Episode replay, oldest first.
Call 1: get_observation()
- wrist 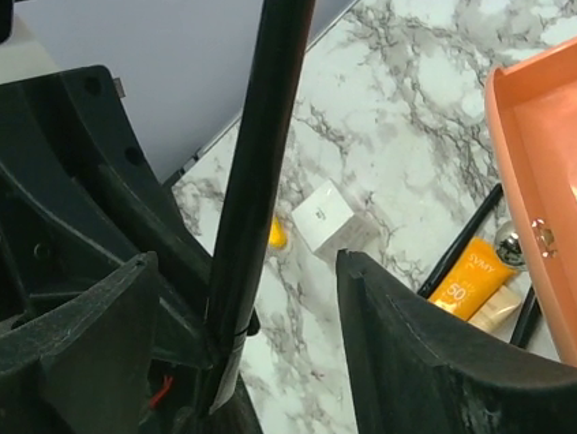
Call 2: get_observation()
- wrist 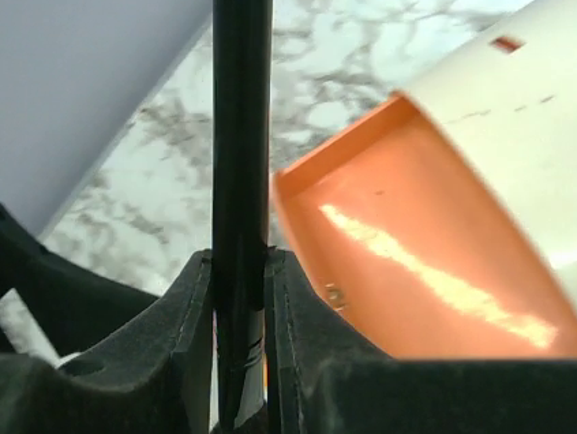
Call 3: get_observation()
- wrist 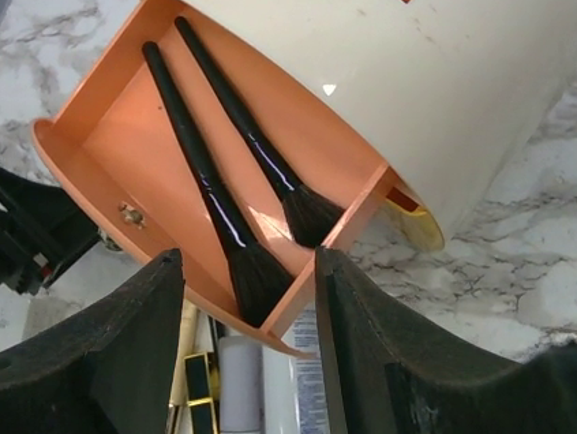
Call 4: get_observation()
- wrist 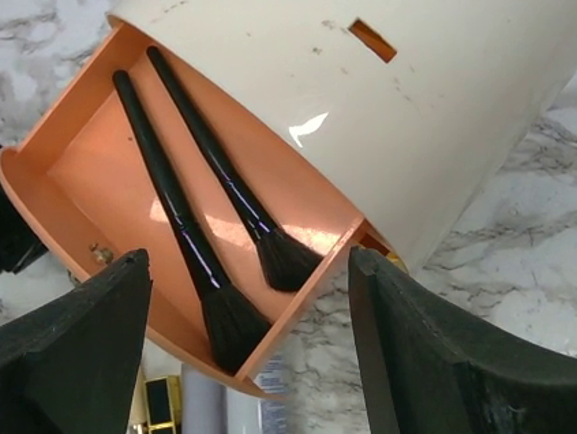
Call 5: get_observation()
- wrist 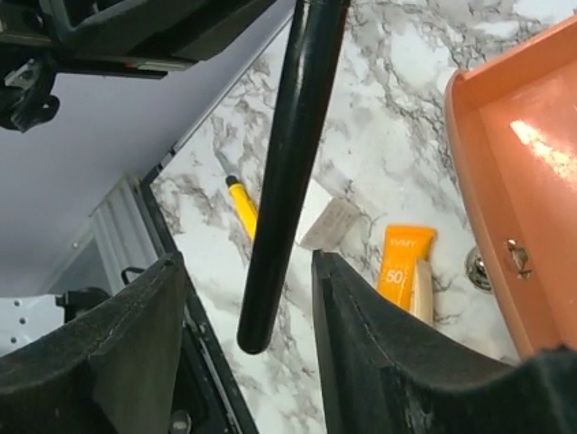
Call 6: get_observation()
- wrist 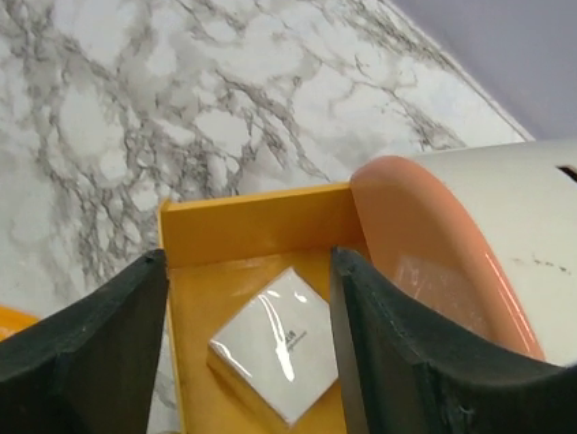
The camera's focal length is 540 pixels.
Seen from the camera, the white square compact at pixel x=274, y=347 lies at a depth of 25.8cm.
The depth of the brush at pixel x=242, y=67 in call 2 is 10.2cm.
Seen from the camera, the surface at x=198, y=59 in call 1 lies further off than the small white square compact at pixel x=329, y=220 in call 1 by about 20.1cm.
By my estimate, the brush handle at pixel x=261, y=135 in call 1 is 12.5cm from the camera.
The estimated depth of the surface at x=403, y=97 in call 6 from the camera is 53.6cm.
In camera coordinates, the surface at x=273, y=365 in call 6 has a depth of 25.4cm.
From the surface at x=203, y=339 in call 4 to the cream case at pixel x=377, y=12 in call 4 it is 17.1cm.
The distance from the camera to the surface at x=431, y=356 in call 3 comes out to 7.8cm.
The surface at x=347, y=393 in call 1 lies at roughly 47.9cm from the camera.
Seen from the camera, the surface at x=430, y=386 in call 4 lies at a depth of 8.0cm.
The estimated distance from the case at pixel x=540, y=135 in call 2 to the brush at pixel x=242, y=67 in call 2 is 18.8cm.
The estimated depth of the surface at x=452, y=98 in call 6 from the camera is 54.3cm.
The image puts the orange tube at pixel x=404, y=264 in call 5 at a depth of 45.4cm.
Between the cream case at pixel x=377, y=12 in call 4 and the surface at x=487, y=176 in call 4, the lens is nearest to the cream case at pixel x=377, y=12 in call 4.
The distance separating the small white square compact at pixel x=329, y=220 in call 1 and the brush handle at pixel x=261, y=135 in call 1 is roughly 38.3cm.
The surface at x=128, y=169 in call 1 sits 19.8cm from the camera.
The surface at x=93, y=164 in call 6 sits 45.6cm from the camera.
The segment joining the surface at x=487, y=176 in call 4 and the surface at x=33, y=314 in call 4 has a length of 25.7cm.
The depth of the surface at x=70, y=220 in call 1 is 17.6cm.
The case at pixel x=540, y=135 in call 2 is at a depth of 24.3cm.
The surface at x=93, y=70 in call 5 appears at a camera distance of 16.8cm.
